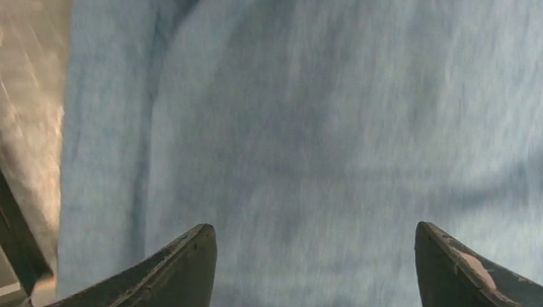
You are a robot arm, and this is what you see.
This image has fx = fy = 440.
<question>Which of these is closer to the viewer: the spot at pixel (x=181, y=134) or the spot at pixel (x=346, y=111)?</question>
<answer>The spot at pixel (x=346, y=111)</answer>
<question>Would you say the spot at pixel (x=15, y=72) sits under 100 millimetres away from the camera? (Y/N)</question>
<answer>N</answer>
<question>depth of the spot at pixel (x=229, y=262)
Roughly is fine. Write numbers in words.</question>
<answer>Two hundred six millimetres</answer>
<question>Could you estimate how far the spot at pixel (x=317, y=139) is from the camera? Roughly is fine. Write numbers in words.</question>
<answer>One hundred ninety-nine millimetres</answer>
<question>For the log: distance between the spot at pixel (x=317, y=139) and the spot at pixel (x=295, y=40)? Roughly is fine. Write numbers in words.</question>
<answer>Forty-four millimetres</answer>
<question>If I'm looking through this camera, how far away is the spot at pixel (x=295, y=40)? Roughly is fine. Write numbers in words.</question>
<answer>One hundred ninety-four millimetres</answer>
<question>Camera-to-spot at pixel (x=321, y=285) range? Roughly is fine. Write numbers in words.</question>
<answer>Two hundred eight millimetres</answer>
